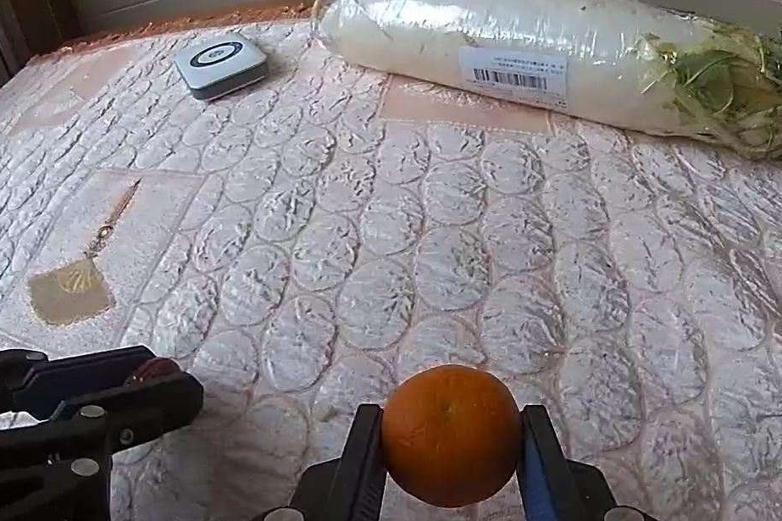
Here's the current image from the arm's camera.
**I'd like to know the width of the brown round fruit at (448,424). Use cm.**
3.0 cm

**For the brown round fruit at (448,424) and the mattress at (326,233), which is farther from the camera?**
the mattress

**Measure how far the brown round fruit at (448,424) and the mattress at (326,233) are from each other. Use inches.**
5.7 in

